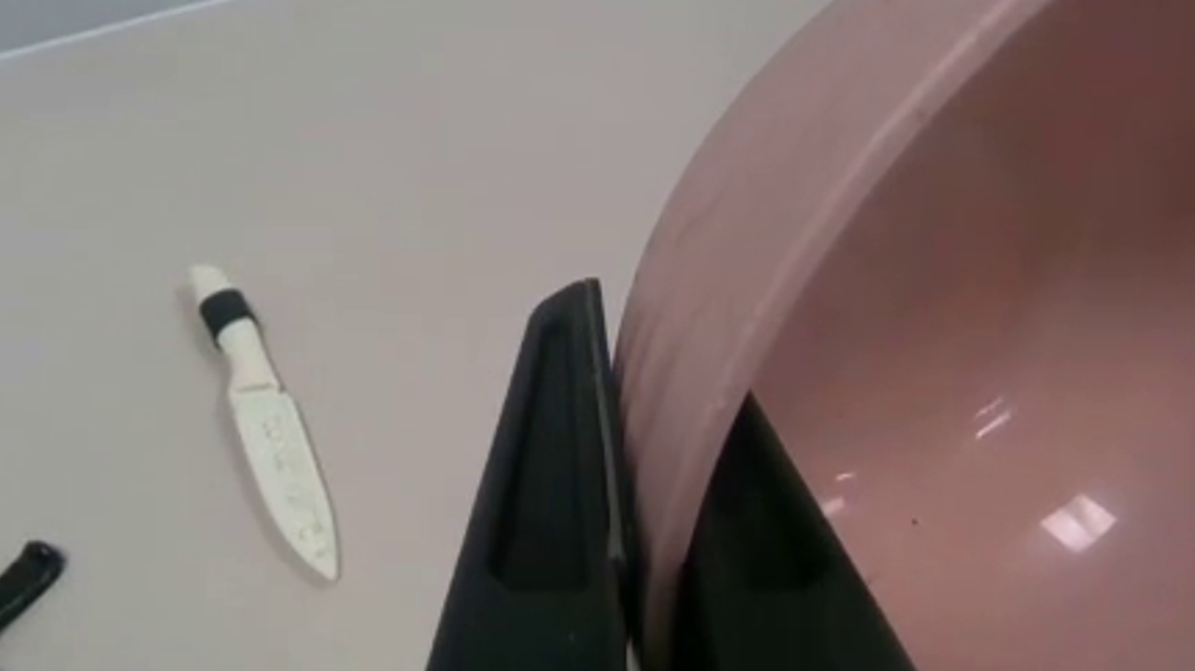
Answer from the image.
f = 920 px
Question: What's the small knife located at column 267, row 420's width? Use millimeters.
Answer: Roughly 28 millimeters

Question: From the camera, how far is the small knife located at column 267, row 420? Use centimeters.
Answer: Roughly 38.9 centimeters

